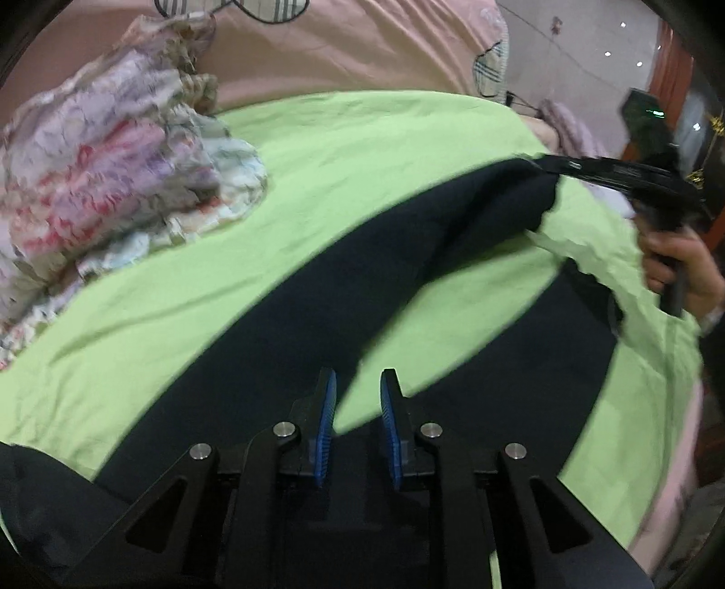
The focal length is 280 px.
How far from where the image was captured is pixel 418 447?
73mm

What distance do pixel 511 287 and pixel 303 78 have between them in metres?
0.378

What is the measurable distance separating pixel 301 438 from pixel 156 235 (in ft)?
0.818

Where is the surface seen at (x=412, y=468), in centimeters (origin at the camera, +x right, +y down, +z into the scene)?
(1.5, 4.4, 6.5)

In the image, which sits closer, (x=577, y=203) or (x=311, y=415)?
(x=311, y=415)

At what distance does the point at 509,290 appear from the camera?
0.221 m

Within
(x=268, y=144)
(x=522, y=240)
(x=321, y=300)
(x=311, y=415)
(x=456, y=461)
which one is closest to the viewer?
(x=456, y=461)

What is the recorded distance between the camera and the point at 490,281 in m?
0.225

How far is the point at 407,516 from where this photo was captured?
128 mm

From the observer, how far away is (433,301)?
0.212m

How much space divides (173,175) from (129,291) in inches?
4.63

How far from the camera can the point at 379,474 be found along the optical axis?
0.469 ft

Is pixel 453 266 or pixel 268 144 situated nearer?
pixel 453 266

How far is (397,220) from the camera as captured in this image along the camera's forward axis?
204mm

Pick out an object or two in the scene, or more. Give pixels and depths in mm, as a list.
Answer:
- dark navy cloth pants (345, 290): 187 mm
- light green bed sheet (363, 150): 309 mm

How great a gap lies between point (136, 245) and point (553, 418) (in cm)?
39.0

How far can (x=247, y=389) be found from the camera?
0.501ft

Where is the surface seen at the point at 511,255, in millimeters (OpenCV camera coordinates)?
(154, -49, 245)
